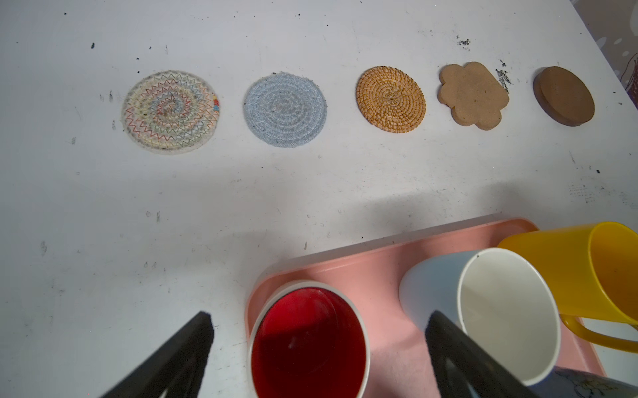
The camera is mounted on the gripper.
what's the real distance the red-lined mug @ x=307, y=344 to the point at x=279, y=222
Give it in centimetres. ~11.8 cm.
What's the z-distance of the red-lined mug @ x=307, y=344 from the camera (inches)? ~8.6 in.
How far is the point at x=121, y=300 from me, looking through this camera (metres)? ~0.210 m.
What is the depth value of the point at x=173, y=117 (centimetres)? ~26.2 cm.
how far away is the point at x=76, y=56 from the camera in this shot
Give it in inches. ~10.7 in.
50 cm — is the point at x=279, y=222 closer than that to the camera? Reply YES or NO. YES.
